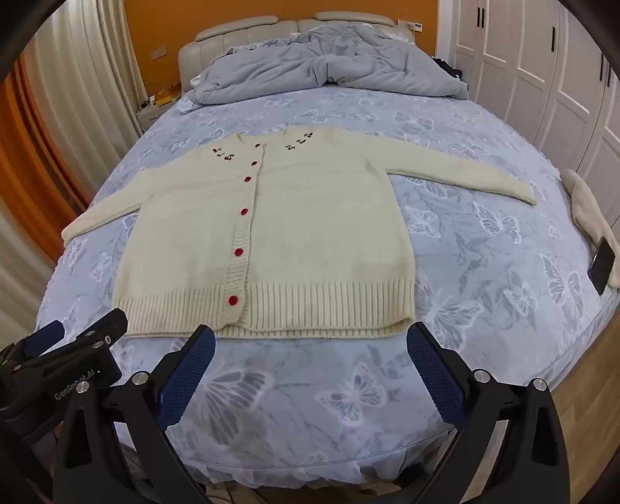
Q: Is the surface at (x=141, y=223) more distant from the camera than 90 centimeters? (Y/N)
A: N
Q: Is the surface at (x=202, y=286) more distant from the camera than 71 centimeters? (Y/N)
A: N
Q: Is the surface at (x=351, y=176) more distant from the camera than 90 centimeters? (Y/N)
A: N
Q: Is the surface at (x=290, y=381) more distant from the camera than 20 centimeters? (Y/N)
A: Y
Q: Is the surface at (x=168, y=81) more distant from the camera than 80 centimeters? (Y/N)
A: Y
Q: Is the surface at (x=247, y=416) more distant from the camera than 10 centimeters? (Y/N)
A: Y
